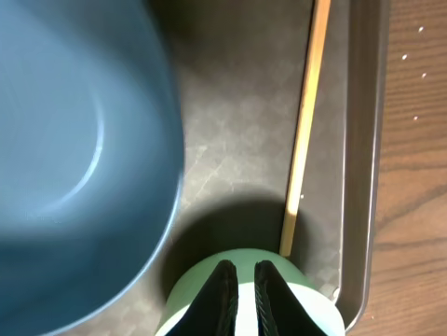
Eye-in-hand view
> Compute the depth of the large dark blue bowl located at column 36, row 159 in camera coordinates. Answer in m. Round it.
0.16 metres, roughly.
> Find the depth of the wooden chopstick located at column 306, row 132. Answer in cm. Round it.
The wooden chopstick located at column 306, row 132 sits about 18 centimetres away.
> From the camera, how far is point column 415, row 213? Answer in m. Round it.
It's about 0.21 metres away.
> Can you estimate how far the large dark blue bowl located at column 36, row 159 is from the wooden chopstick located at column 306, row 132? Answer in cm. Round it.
Around 15 centimetres, point to point.
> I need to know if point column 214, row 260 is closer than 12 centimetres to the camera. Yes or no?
no
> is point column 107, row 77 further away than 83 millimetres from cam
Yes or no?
yes
